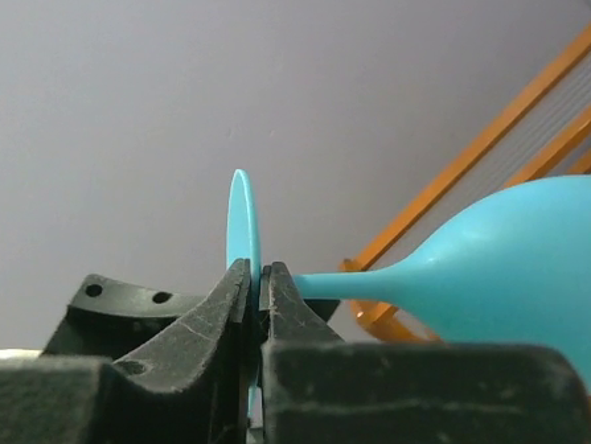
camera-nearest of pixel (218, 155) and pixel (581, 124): pixel (581, 124)
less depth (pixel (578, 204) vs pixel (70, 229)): pixel (578, 204)
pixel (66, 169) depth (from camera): 61.9 centimeters
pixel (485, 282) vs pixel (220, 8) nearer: pixel (485, 282)
